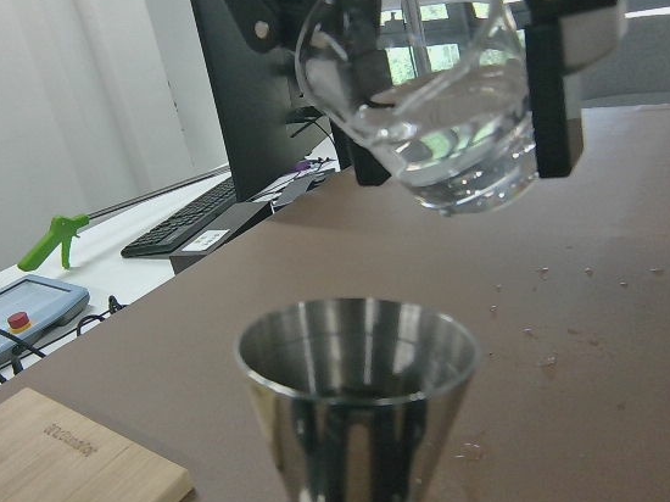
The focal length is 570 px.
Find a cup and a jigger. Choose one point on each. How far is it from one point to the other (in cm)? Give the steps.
Cup: at (411, 51), depth ≈ 13.1 cm
Jigger: at (357, 380), depth ≈ 14.8 cm
Gap across the image ≈ 8.1 cm
Depth gap = 14.8 - 13.1 = 1.7 cm
Total distance = sqrt(gap across the image^2 + depth gap^2) = sqrt(8.1^2 + 1.7^2) = 8.3 cm
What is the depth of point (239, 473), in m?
0.404
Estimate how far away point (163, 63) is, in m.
2.252
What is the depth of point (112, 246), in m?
1.246
